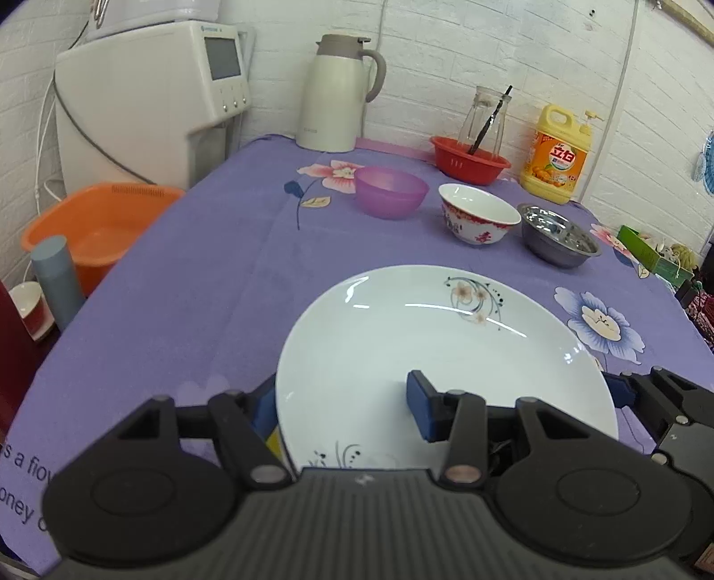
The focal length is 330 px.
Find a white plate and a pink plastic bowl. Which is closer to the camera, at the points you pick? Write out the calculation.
White plate: at (474, 335), depth ≈ 19.0 cm
Pink plastic bowl: at (388, 194), depth ≈ 38.0 cm
Comparison: 19.0 < 38.0
Closer: white plate
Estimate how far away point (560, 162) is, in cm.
64.5
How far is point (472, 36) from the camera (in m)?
0.569
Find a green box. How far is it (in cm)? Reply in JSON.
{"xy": [653, 260], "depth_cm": 71.4}
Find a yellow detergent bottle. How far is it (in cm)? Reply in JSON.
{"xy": [561, 143], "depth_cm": 62.0}
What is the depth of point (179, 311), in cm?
22.8
